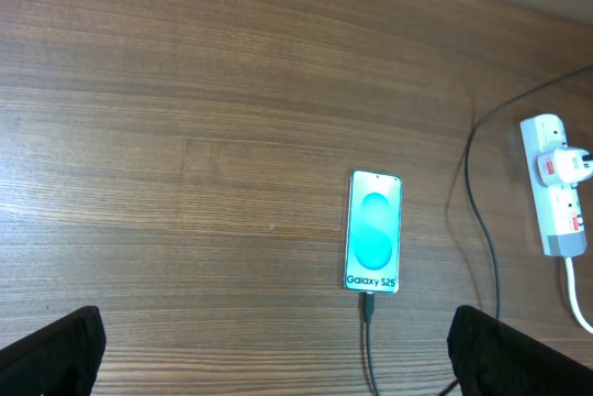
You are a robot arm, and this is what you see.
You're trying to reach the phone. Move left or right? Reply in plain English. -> Should be right.
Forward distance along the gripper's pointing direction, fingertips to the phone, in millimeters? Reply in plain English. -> 294 millimetres in the pointing direction.
